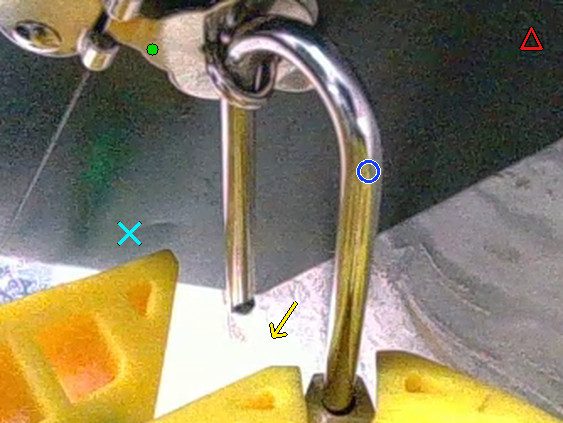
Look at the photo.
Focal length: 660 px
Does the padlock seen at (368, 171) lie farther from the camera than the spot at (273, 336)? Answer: No.
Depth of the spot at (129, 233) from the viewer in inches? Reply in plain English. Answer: The spot at (129, 233) sits about 5.4 in away.
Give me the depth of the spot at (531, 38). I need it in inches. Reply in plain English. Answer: The depth is 3.2 in.
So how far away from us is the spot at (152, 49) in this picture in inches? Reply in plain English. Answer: I'd estimate 3.2 in.
